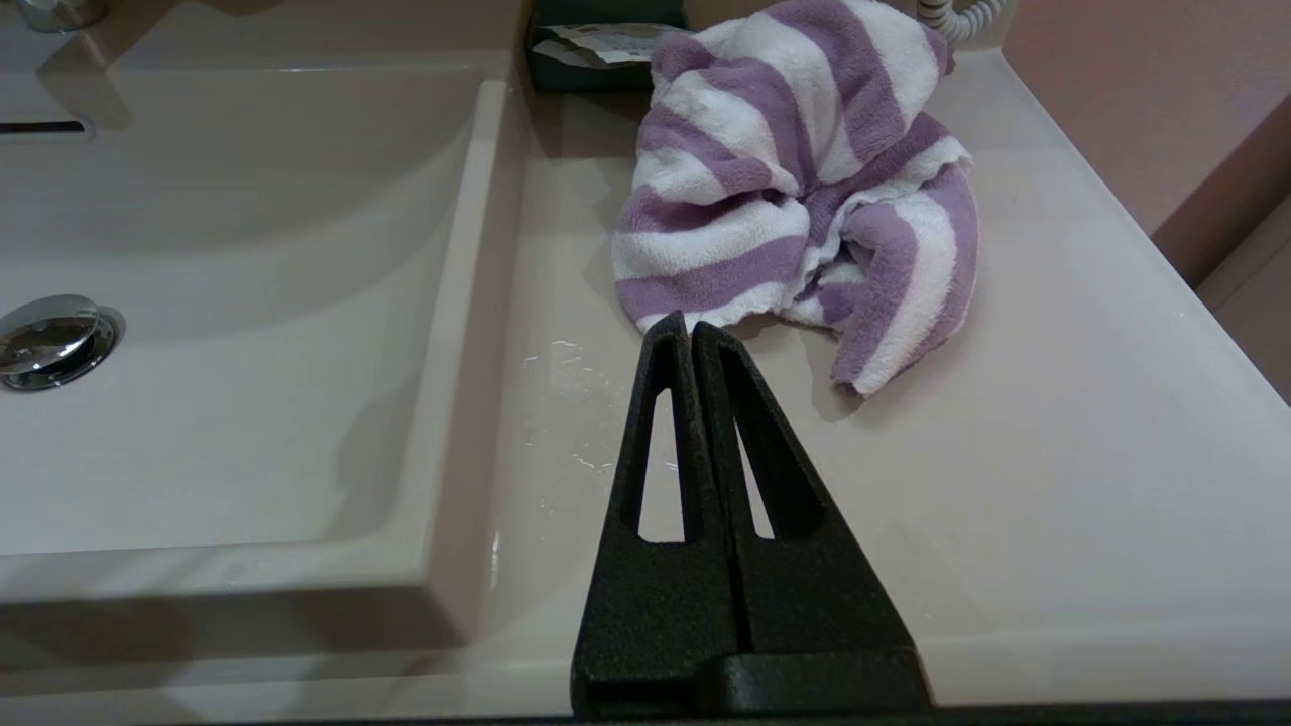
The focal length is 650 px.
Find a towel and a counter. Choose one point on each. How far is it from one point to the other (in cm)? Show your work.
Towel: pixel (796, 191), depth ~ 31.7 cm
Counter: pixel (1008, 485), depth ~ 26.5 cm
Offset in the image plane ~ 15.4 cm
Depth offset = 31.7 - 26.5 = 5.2 cm
Straight-line distance = sqrt(offset in the image plane**2 + depth offset**2) = sqrt(15.4**2 + 5.2**2) = 16.3 cm
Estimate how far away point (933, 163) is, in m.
0.32
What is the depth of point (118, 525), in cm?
31.3
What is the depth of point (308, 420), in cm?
33.2
